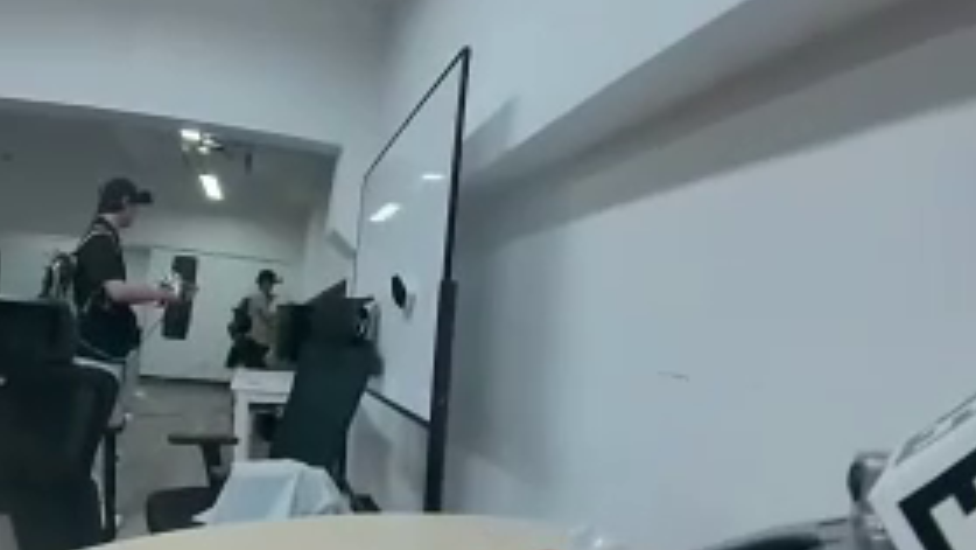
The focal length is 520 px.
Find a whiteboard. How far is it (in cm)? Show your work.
Pixel: (407, 204)
Edge pixels: (392, 406), (414, 109)
Size in pixels = sqrt((414 - 392)^2 + (406 - 109)^2) = 298 px
Actual size: about 91.0 cm
Depth = focal length * actual size / size in pixels = 520 * 91.0 / 298 = 158.8 cm
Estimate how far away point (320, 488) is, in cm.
137.8
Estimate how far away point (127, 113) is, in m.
2.515
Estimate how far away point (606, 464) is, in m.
1.056
